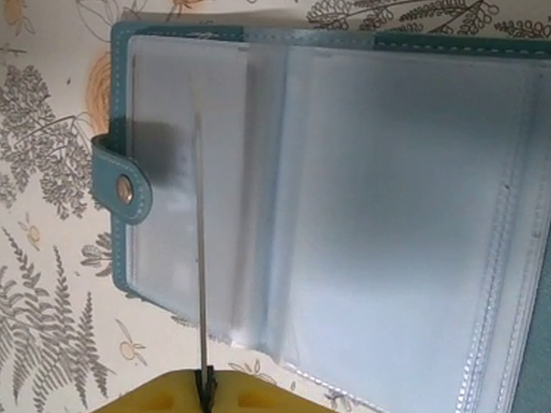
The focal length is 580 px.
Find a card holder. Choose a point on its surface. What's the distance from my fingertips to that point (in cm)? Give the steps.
Where the fingertips would meet: at (205, 400), depth: about 9.3 cm
Card holder: at (381, 175), depth: about 14.8 cm
Forward = object depth - fingertip depth = 14.8 - 9.3 = 5.5 cm
Right of the fingertips: about 4.6 cm
Down from the fingertips: about -3.7 cm
Distance = sqrt(forward^2 + right^2 + down^2) = sqrt(5.5^2 + 4.6^2 + (-3.7)^2) = 8.1 cm
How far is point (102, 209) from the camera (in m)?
0.237
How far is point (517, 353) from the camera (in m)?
0.137
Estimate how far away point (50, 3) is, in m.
0.235
